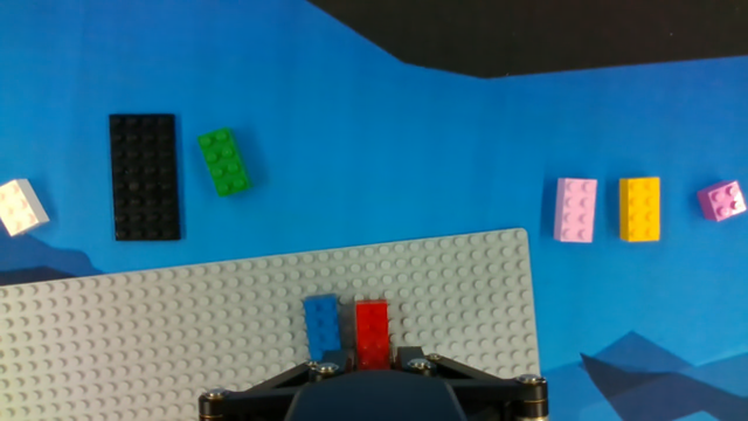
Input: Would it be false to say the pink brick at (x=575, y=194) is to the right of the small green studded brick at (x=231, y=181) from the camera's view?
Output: no
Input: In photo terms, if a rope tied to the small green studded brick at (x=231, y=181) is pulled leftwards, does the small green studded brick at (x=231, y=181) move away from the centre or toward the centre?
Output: away from the centre
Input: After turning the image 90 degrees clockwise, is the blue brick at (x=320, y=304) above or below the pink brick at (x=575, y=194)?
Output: above
